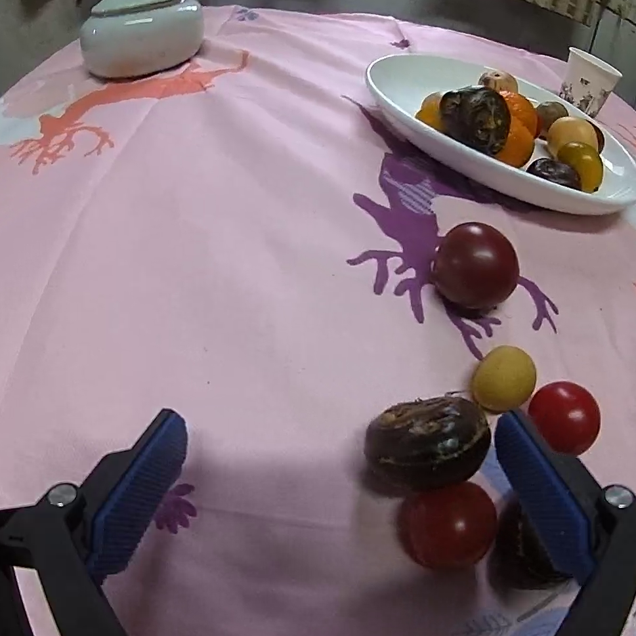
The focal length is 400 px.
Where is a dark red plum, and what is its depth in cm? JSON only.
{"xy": [476, 274], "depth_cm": 16.6}
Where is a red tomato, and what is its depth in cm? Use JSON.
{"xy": [448, 524], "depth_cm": 10.4}
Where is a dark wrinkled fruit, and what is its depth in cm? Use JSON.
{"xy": [428, 441], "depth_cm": 10.8}
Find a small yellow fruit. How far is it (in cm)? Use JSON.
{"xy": [504, 379], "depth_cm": 14.4}
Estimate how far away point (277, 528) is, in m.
0.116
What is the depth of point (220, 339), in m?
0.159
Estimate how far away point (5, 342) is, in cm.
13.5
